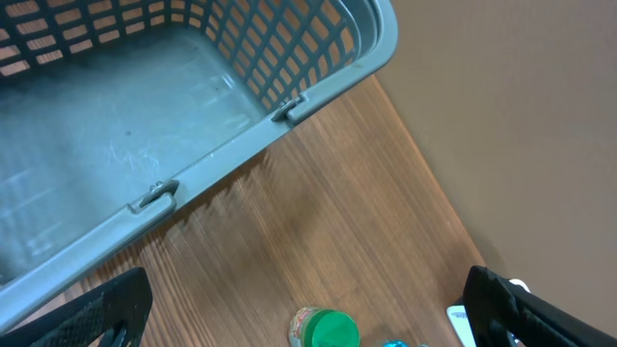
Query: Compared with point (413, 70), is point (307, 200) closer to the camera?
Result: Yes.
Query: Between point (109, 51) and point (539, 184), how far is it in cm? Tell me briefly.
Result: Straight line: 67.7 cm.
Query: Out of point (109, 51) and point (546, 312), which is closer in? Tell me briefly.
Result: Closer: point (546, 312)
